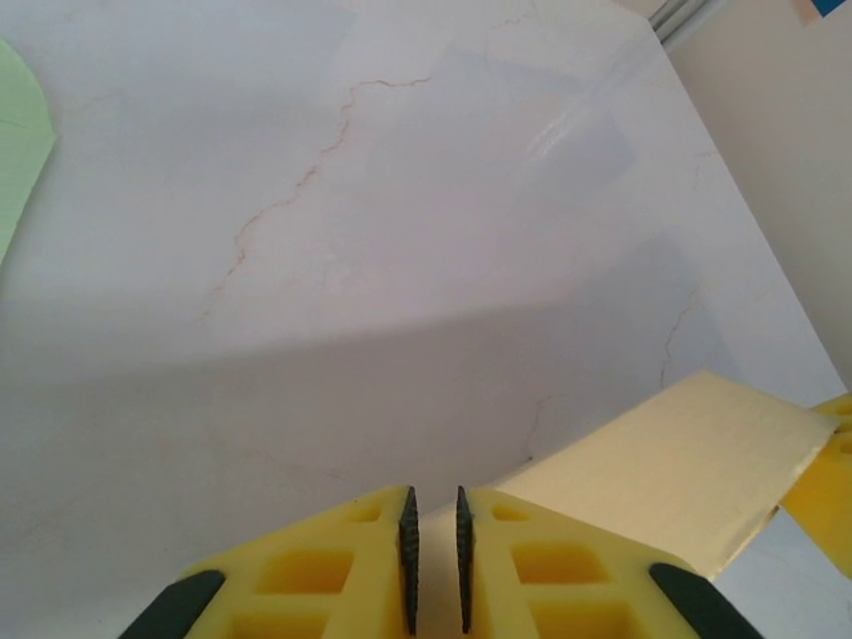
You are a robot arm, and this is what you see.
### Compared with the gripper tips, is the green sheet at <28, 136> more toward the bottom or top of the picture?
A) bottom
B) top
B)

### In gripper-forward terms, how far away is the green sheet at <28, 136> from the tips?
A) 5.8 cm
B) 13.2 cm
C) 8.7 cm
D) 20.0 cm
B)

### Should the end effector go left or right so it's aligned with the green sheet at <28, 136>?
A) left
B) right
A)

